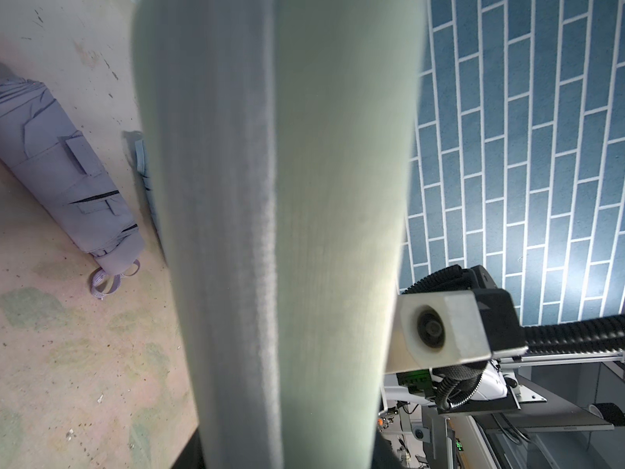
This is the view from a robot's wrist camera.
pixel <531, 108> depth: 58.6 cm
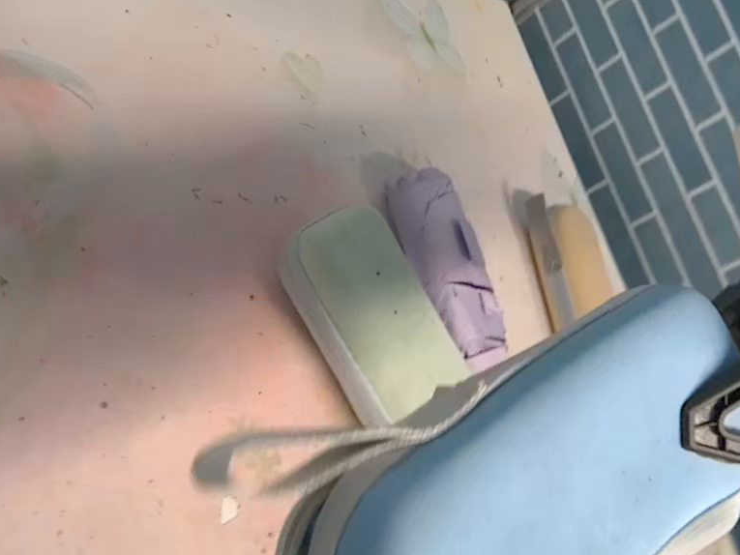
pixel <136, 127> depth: 37.8 cm
